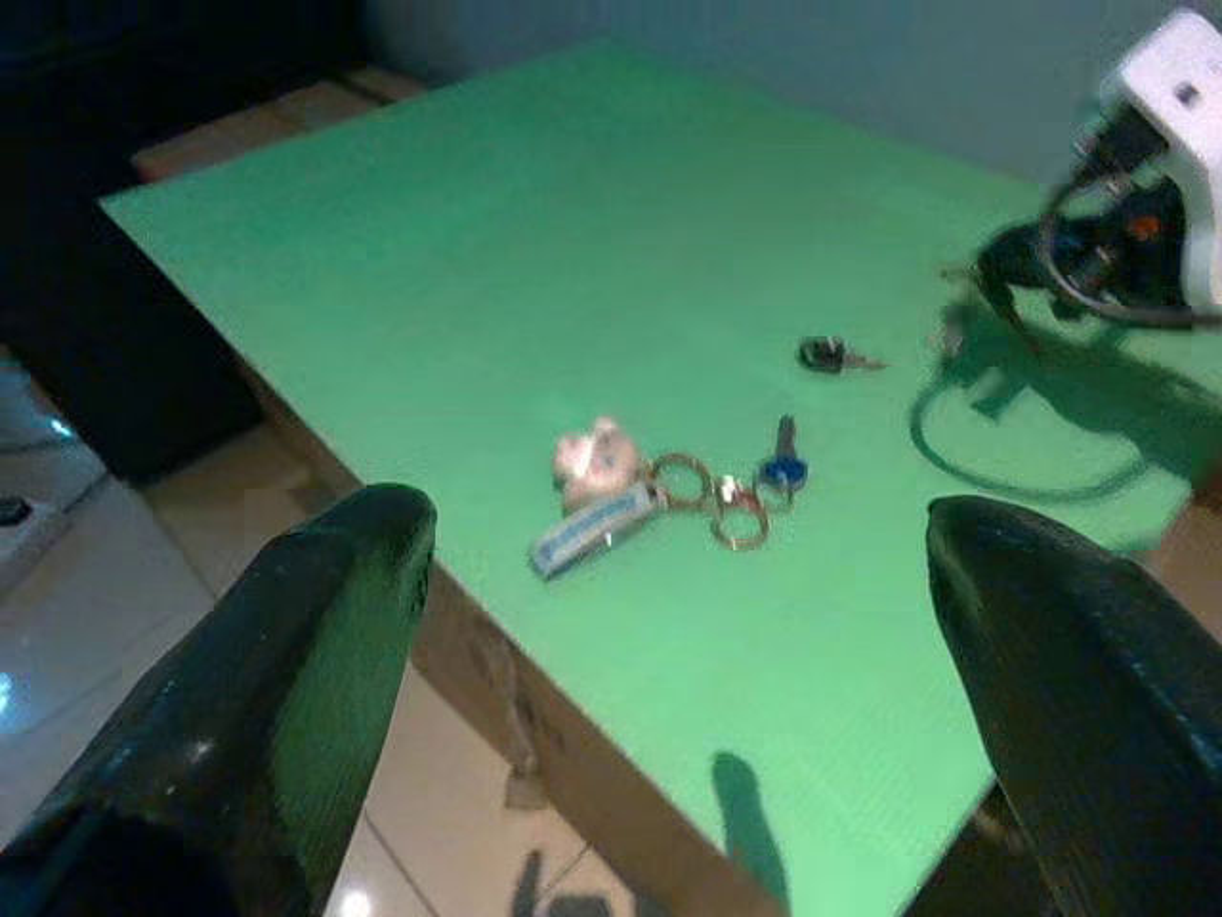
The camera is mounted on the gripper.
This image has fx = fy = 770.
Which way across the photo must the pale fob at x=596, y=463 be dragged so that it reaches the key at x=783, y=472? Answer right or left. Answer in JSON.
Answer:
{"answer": "right"}
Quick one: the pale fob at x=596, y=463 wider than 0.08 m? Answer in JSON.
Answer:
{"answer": false}
